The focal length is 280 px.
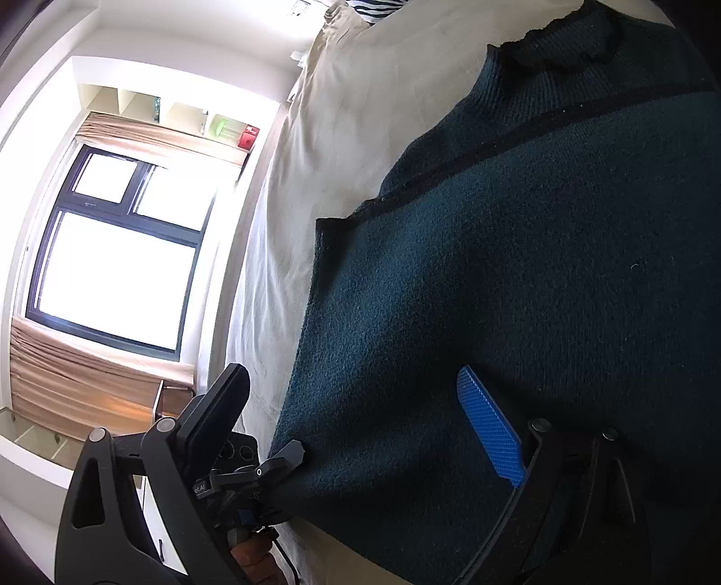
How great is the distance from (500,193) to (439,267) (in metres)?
0.05

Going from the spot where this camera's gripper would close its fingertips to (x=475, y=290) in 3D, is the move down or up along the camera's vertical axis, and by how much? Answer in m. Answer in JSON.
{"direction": "up", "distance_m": 0.037}

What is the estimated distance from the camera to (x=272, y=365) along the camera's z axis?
0.29 m

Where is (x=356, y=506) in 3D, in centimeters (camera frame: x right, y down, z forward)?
(0.0, 13.0, 13.2)

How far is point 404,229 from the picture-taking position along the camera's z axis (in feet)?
0.54

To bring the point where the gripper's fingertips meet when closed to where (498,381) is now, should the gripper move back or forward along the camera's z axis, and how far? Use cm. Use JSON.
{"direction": "back", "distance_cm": 3.4}

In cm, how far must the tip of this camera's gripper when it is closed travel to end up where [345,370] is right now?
4.1

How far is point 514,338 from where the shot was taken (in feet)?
0.31

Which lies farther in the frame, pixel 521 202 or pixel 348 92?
pixel 348 92

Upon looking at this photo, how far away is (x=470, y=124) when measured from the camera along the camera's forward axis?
0.446 feet

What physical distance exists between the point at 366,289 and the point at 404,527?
0.15 meters

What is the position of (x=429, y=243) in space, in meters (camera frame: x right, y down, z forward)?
(0.039, -0.025, 0.141)

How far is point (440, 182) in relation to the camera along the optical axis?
0.15 m

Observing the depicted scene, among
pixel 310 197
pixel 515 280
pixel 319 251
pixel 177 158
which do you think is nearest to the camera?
pixel 515 280

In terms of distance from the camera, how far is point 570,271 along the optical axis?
8.0 centimetres

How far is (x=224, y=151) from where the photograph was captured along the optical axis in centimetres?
189.0

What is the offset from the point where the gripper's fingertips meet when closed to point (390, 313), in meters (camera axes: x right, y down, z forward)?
(0.018, -0.024, 0.021)

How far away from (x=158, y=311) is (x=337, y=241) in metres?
2.28

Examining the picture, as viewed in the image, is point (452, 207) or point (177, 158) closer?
point (452, 207)

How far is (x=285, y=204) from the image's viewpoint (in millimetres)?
395

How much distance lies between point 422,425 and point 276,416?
194 mm

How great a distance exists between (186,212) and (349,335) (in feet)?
7.78

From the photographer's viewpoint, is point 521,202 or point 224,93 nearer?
point 521,202

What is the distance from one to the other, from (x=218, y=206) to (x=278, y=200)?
1.97m

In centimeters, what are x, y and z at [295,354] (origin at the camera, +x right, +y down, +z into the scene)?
(-5.3, 5.6, 23.9)

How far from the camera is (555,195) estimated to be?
8.8 centimetres

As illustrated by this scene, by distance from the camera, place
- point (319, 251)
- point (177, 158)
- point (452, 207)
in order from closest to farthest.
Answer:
point (452, 207) → point (319, 251) → point (177, 158)
